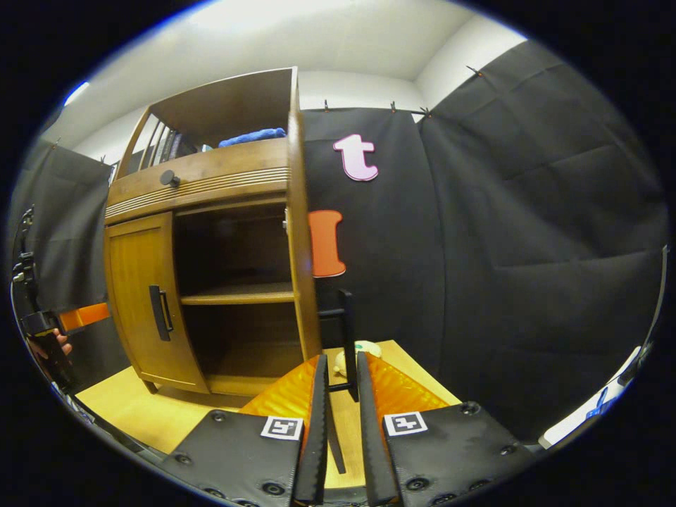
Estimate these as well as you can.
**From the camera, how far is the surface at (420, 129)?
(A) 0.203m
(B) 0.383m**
B

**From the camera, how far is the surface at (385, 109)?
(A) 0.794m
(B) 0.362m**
B

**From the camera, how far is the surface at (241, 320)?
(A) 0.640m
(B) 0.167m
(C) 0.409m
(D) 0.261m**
D

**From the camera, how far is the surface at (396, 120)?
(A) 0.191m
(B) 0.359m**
B

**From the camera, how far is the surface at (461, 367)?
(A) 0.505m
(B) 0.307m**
B

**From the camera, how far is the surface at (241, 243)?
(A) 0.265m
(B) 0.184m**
A

